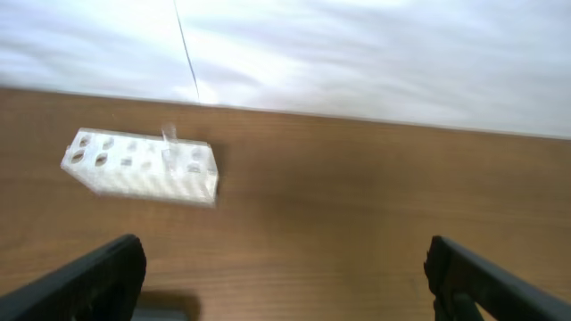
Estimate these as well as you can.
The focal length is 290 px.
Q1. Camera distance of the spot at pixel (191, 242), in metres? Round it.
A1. around 0.42 metres

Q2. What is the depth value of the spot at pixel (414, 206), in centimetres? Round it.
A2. around 47 centimetres

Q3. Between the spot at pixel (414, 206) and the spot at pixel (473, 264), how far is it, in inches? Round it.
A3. around 17 inches

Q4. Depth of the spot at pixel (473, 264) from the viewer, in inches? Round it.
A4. around 3 inches

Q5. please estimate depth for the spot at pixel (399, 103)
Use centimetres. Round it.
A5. around 50 centimetres

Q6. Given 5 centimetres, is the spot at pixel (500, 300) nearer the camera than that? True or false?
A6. false

